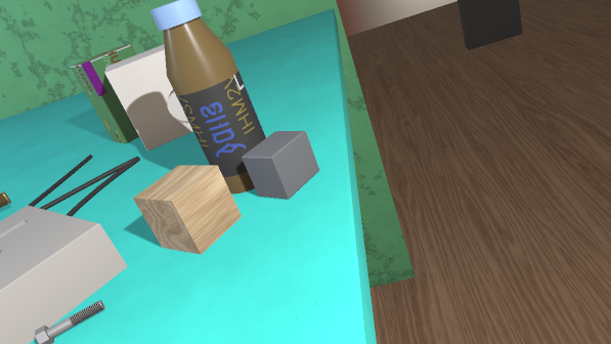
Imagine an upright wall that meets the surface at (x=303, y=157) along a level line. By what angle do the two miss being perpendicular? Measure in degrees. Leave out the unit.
90
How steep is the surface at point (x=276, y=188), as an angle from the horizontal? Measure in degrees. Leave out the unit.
90
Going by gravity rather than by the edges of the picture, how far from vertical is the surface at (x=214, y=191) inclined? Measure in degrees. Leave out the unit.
0
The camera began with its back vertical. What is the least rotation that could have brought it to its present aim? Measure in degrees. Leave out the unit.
24
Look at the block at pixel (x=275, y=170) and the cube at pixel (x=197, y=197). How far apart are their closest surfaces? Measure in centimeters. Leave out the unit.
2.3
